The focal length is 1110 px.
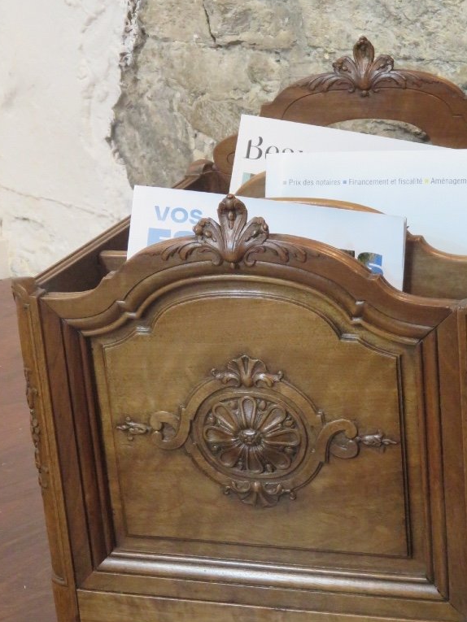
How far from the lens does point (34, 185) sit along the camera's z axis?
7.68 feet

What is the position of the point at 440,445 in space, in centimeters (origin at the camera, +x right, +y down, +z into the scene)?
(19, 13, 103)

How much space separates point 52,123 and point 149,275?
4.03 ft

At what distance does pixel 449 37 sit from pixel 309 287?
1.99ft

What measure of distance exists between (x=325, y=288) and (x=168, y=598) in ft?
1.29

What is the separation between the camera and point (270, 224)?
45.2 inches

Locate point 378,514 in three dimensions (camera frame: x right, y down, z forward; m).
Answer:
(0.14, 0.20, 1.08)

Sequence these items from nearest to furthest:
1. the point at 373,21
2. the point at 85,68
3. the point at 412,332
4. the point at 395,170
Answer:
the point at 412,332
the point at 395,170
the point at 373,21
the point at 85,68

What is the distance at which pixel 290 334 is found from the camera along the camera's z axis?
104 cm

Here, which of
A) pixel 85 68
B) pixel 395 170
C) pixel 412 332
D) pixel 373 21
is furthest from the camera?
pixel 85 68

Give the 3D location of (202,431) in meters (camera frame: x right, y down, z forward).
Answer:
(-0.03, 0.12, 1.10)

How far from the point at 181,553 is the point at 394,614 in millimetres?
227

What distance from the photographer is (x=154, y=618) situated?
3.89 ft

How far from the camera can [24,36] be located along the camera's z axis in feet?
7.20

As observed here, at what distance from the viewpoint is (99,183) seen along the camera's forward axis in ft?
7.00

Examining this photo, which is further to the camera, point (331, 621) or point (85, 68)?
point (85, 68)

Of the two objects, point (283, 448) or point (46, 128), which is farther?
point (46, 128)

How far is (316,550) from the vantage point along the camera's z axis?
3.65ft

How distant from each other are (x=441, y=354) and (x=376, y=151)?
14.9 inches

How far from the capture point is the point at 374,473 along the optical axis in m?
1.07

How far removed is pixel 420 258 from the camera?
1.18 m

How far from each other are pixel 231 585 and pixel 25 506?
54 centimetres

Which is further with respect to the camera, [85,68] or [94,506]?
[85,68]
